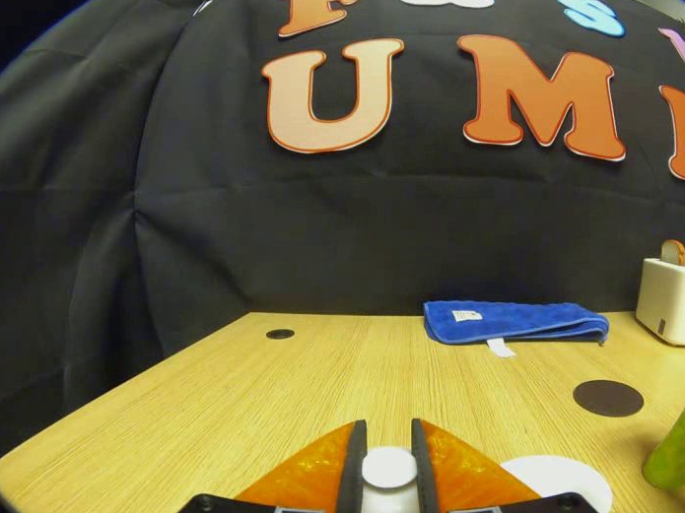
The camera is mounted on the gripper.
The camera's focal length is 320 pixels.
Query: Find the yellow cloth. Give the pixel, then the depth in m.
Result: I can't answer that: there isn't a yellow cloth in the photo.
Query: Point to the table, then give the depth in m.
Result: (227, 414), 0.30 metres
